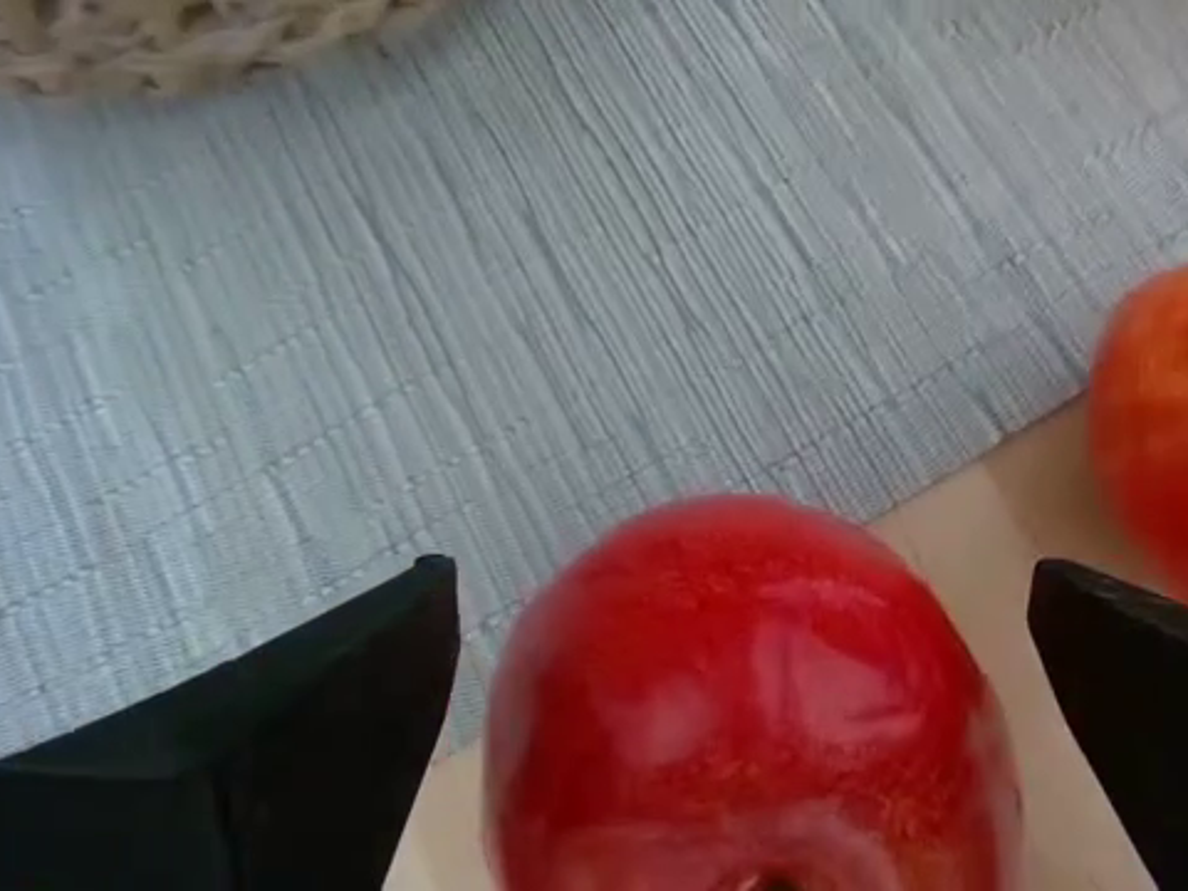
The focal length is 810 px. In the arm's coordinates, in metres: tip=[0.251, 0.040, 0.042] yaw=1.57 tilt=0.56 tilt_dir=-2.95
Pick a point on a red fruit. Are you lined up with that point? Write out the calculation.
Red fruit: at (738, 694)
Going straight down, the gripper lands at: (759, 586)
Gap right in the image ≈ -0.001 m
Gap up in the image ≈ -0.012 m
Image right, in the arm's axes = (cos(yaw), sin(yaw)) = (cos(1.57), sin(1.57)) = (0.001, 1.000)
Image up, in the arm's axes = (-sin(yaw), cos(yaw)) = (-1.000, 0.001)
Move = gap right × image right + gap up × image up = -0.001 × (0.001, 1.000) + (-0.012) × (-1.000, 0.001) = (0.012, -0.001) m
Goal = tip + move = (0.251, 0.040) + (0.012, -0.001) = (0.263, 0.039) m
Length of the move = √(0.012² + (-0.001)²) = 0.012 m
Lined up (within 0.02 m)? 0.012 < 0.02, so yes
